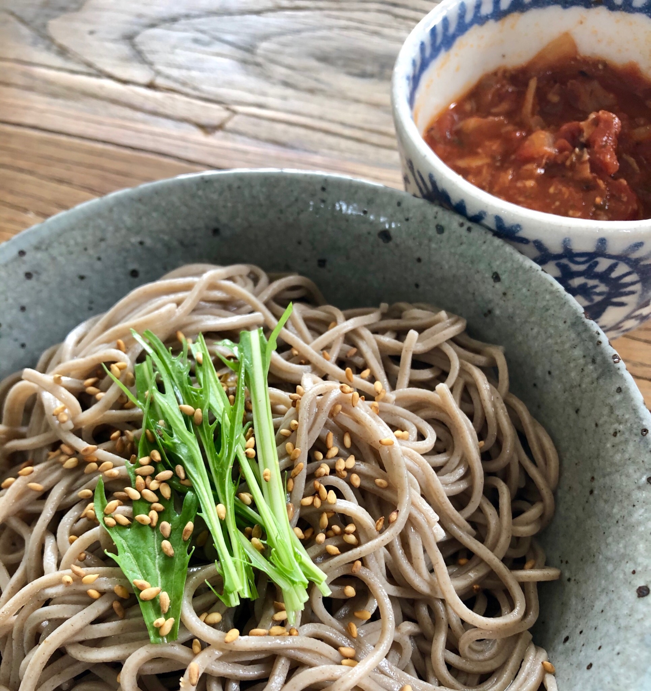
[INFO] object width the green leafy garnish at <217, 470>: 4 cm.
[INFO] camera range to the green leafy garnish at <217, 470>: 20 cm.
